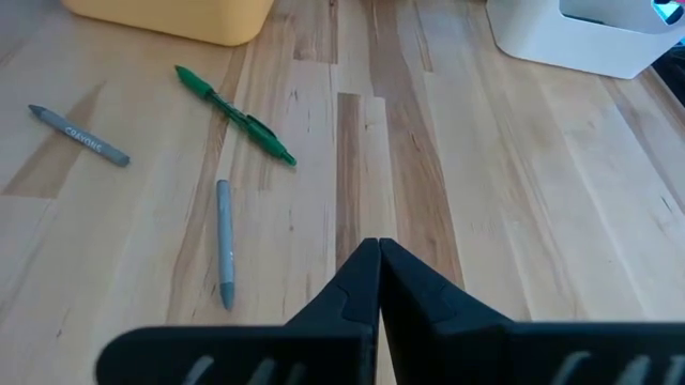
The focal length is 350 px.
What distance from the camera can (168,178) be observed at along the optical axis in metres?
0.241

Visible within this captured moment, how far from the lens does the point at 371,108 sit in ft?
1.025

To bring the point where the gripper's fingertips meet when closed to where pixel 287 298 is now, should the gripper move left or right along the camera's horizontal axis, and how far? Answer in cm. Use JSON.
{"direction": "left", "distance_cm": 4.8}

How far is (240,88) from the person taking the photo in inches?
11.79

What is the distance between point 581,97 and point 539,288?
0.249 m

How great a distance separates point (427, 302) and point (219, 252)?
17.9 cm

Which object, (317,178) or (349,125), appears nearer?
(317,178)

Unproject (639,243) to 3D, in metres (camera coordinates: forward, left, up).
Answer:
(0.278, -0.236, -0.041)

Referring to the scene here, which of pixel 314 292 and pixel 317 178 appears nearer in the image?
pixel 314 292

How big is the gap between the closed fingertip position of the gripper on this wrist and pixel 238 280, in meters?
0.133

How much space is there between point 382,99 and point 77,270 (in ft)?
0.855

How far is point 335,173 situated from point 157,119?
0.475 ft

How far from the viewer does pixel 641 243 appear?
27.9cm

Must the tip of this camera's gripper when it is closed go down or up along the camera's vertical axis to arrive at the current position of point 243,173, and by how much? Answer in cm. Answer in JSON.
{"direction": "up", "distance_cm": 3.2}

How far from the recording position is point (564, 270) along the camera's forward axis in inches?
9.96

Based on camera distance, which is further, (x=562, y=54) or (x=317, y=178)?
(x=562, y=54)

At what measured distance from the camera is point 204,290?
20.5 centimetres

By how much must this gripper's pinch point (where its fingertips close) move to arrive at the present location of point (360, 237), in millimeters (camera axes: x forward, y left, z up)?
(131, 3, -13)

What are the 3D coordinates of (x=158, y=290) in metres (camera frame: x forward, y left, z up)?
(0.200, 0.111, -0.057)

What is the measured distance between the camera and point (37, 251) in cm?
20.1

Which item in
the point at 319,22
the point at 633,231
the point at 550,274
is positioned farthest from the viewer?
the point at 319,22

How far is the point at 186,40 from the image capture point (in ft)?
1.055

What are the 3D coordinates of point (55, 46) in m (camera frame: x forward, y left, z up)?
(0.289, 0.249, 0.124)

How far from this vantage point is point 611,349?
0.113 feet

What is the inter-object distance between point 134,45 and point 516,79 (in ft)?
1.247

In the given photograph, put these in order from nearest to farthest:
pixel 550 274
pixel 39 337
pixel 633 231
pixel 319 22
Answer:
1. pixel 39 337
2. pixel 550 274
3. pixel 633 231
4. pixel 319 22

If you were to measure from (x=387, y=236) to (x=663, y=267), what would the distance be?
0.222 meters
